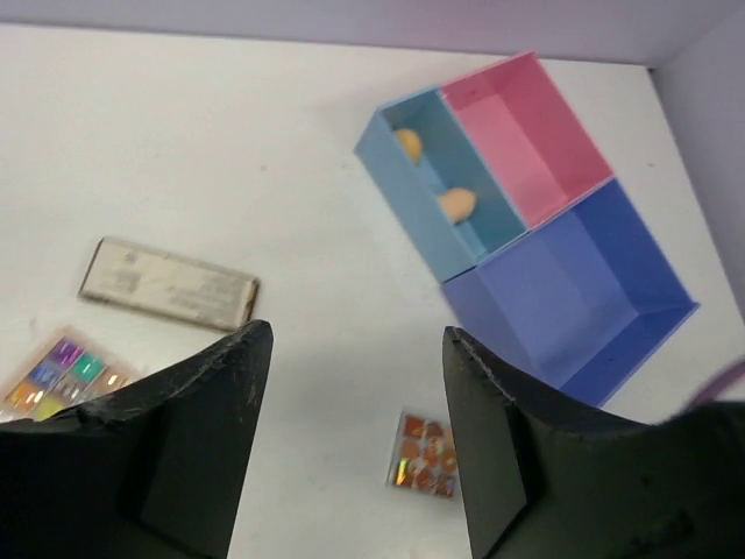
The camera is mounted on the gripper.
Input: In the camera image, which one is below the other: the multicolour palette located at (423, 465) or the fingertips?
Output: the multicolour palette located at (423, 465)
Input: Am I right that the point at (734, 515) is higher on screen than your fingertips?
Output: no
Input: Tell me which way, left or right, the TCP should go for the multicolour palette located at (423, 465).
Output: right
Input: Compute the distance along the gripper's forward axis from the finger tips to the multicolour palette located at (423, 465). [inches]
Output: 2.1
